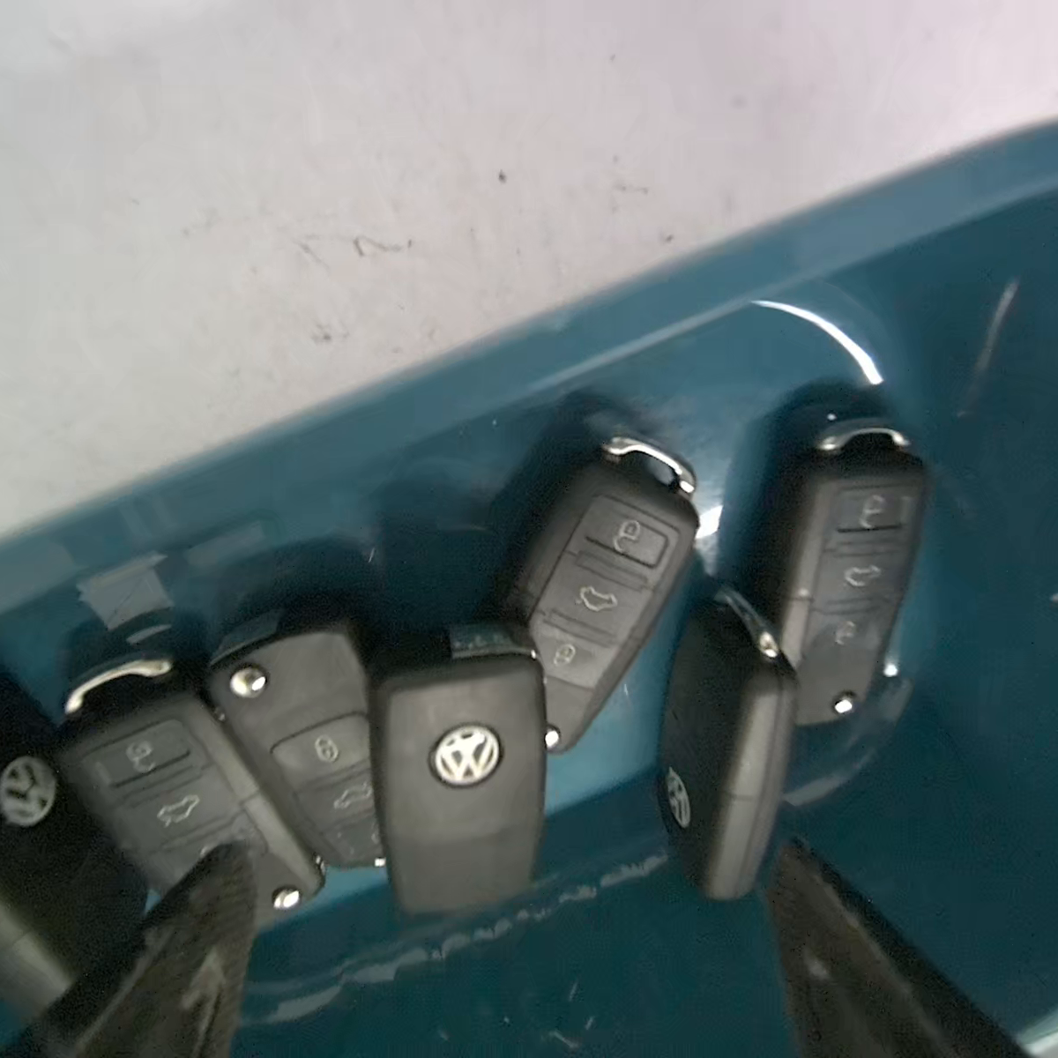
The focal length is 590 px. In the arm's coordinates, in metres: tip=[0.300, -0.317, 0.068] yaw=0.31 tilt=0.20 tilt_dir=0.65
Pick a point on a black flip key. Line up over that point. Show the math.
Black flip key: at (286, 685)
Going straight down, the gripper lands at: (474, 787)
Error right in the picture ~ -0.032 m
Error up in the picture ~ 0.017 m
Picture right, in the arm's axes = (cos(yaw), sin(yaw)) = (cos(0.31), sin(0.31)) = (0.952, 0.305)
Picture up, in the arm's axes = (-sin(yaw), cos(yaw)) = (-0.305, 0.952)
Move = error right * picture right + error up * picture up = -0.032 * (0.952, 0.305) + 0.017 * (-0.305, 0.952) = (-0.036, 0.006) m
Goal = tip + move = (0.300, -0.317) + (-0.036, 0.006) = (0.264, -0.311) m
Distance to move = sqrt((-0.036)**2 + 0.006**2) = 0.036 m
Lined up already (within 0.02 m)? 0.036 >= 0.02, so no
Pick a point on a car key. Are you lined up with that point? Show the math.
Car key: at (597, 582)
Going straight down, the gripper lands at: (474, 787)
Error right in the picture ~ 0.027 m
Error up in the picture ~ 0.030 m
Picture right, in the arm's axes = (cos(yaw), sin(yaw)) = (cos(0.31), sin(0.31)) = (0.952, 0.305)
Picture up, in the arm's axes = (-sin(yaw), cos(yaw)) = (-0.305, 0.952)
Move = error right * picture right + error up * picture up = 0.027 * (0.952, 0.305) + 0.030 * (-0.305, 0.952) = (0.017, 0.037) m
Goal = tip + move = (0.300, -0.317) + (0.017, 0.037) = (0.317, -0.280) m
Distance to move = sqrt(0.017**2 + 0.037**2) = 0.041 m
Lined up (within 0.02 m)? 0.041 >= 0.02, so no
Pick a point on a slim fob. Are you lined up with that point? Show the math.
Slim fob: at (150, 762)
Going straight down, the gripper lands at: (474, 787)
Error right in the picture ~ -0.059 m
Error up in the picture ~ 0.003 m
Picture right, in the arm's axes = (cos(yaw), sin(yaw)) = (cos(0.31), sin(0.31)) = (0.952, 0.305)
Picture up, in the arm's axes = (-sin(yaw), cos(yaw)) = (-0.305, 0.952)
Move = error right * picture right + error up * picture up = -0.059 * (0.952, 0.305) + 0.003 * (-0.305, 0.952) = (-0.057, -0.015) m
Goal = tip + move = (0.300, -0.317) + (-0.057, -0.015) = (0.243, -0.332) m
Distance to move = sqrt((-0.057)**2 + (-0.015)**2) = 0.059 m
Lined up (within 0.02 m)? 0.059 >= 0.02, so no
